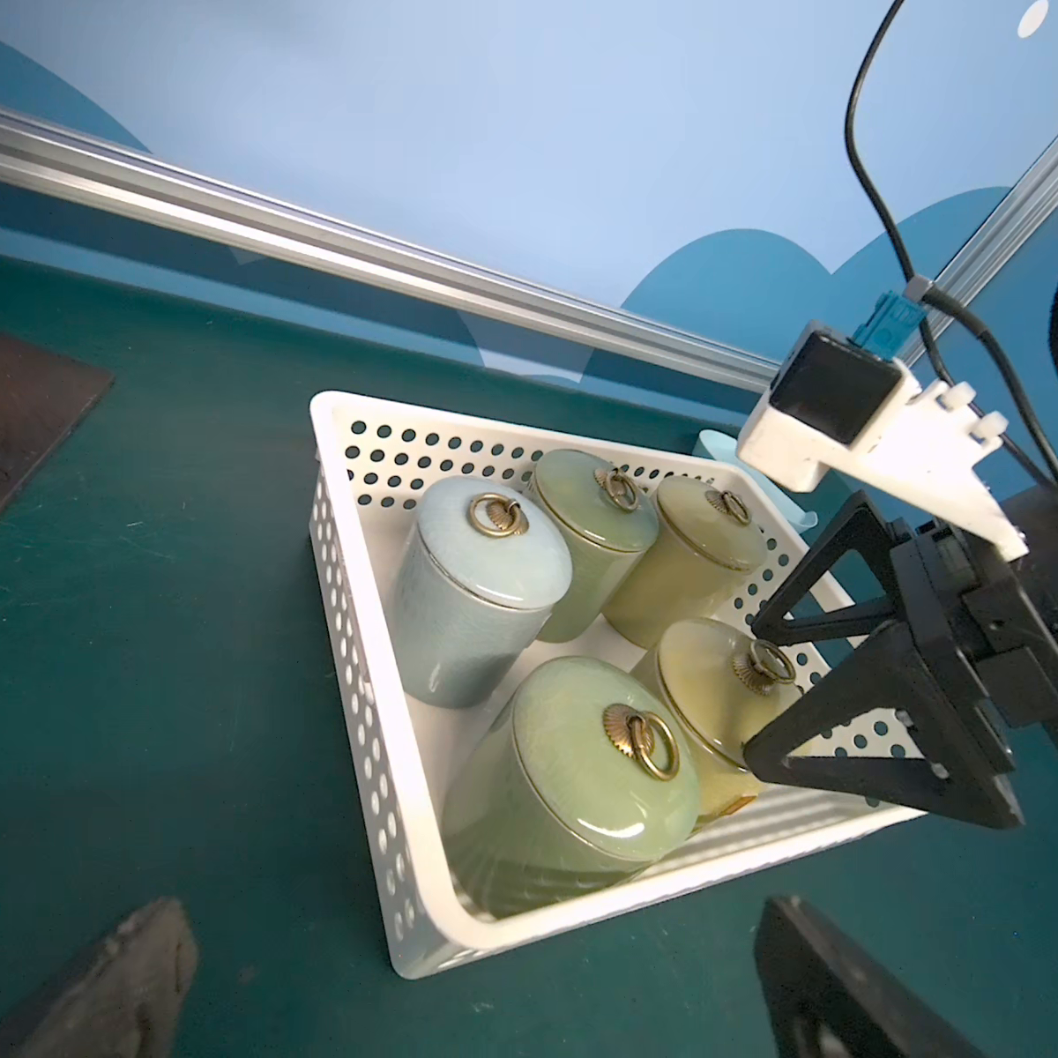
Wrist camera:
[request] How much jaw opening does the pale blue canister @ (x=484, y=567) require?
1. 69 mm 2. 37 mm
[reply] 1.
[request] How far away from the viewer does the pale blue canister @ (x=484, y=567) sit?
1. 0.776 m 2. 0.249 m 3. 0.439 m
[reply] 2.
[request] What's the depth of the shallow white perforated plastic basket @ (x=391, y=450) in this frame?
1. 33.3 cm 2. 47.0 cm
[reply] 1.
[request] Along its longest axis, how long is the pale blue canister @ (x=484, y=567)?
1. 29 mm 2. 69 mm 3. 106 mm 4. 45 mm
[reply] 3.
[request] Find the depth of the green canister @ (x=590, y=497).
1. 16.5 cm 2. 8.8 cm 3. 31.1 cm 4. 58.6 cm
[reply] 3.
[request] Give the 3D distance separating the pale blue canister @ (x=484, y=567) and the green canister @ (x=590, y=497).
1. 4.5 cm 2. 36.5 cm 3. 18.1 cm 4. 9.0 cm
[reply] 4.
